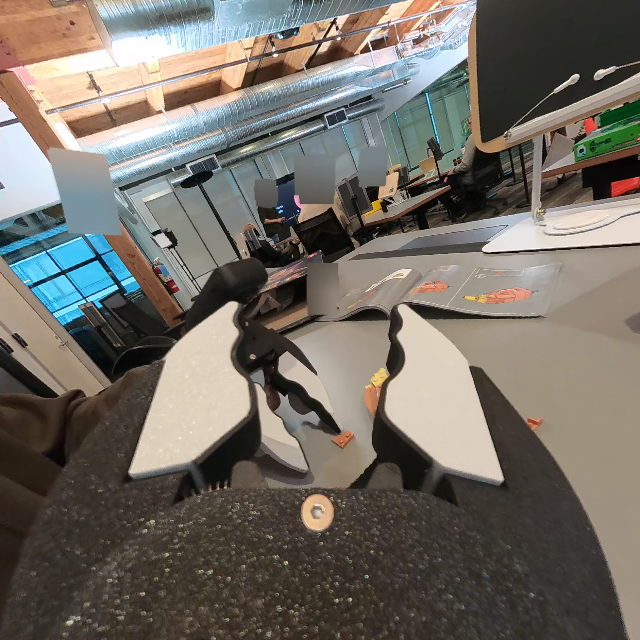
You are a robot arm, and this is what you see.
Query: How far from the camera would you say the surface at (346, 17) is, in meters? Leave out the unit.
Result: 4.148
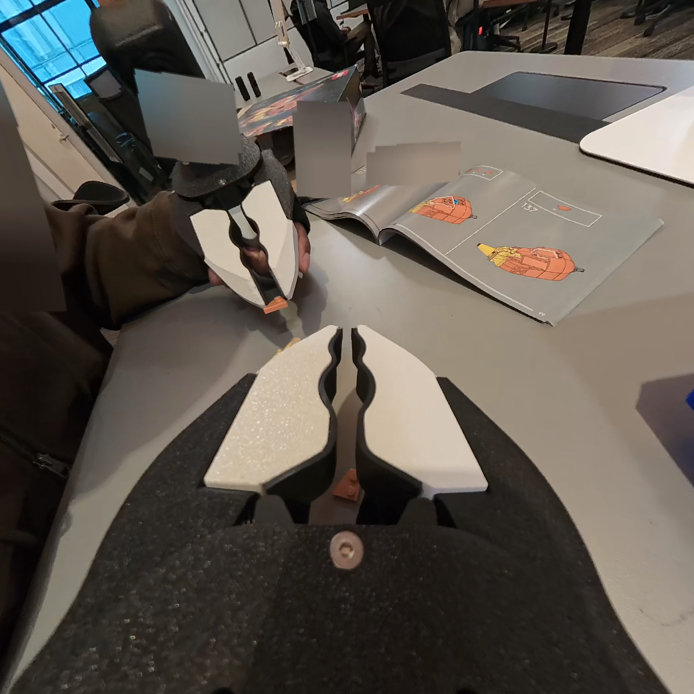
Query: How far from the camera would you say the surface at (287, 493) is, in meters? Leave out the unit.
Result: 0.067
